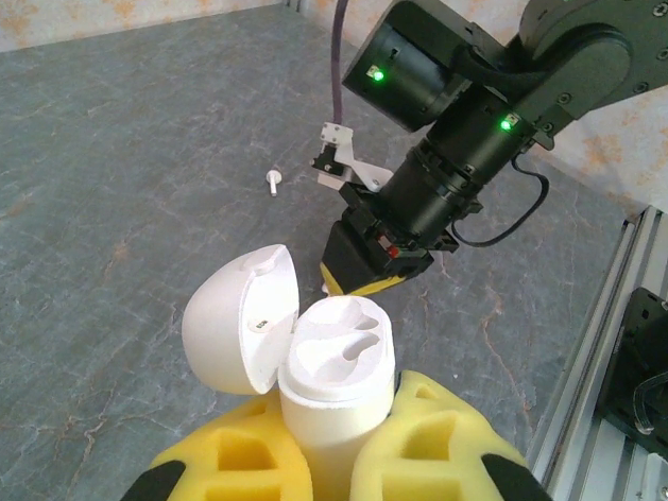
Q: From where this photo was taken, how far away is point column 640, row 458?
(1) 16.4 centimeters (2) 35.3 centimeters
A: (2) 35.3 centimeters
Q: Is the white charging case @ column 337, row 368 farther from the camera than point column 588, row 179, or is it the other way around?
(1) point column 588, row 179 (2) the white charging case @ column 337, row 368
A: (1) point column 588, row 179
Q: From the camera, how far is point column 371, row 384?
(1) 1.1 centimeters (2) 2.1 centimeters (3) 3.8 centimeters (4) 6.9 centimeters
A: (4) 6.9 centimeters
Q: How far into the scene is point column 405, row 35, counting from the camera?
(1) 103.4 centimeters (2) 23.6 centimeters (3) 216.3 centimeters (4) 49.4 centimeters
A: (2) 23.6 centimeters
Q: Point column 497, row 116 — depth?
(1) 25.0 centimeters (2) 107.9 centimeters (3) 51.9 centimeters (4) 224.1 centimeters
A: (1) 25.0 centimeters
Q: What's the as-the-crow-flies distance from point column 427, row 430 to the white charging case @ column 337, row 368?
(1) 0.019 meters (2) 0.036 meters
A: (1) 0.019 meters
